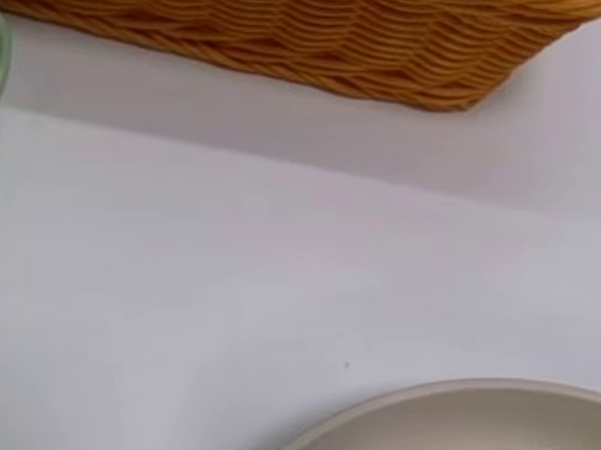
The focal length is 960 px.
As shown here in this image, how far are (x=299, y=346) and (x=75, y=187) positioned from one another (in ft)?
0.314

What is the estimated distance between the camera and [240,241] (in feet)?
1.071

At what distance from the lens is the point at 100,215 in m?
0.322

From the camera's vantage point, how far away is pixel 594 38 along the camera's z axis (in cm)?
44.0

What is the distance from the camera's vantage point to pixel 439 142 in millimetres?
379

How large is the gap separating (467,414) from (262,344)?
6.9 cm

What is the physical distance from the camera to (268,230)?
33.3cm

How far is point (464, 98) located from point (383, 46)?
4.6cm

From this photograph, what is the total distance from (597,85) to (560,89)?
0.062 feet

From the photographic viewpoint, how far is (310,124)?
37.0cm

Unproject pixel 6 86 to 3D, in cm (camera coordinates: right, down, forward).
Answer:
(-10.8, -5.0, 35.2)

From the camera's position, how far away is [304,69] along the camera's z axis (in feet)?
1.219

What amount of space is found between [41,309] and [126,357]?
3.2 centimetres

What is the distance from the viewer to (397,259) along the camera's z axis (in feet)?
1.101

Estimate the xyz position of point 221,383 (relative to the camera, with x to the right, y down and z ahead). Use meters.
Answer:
(-0.025, 0.049, 0.289)

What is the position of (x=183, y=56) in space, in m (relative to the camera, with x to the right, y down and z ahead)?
(-0.046, -0.065, 0.380)

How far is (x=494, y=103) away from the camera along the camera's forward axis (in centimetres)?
39.9
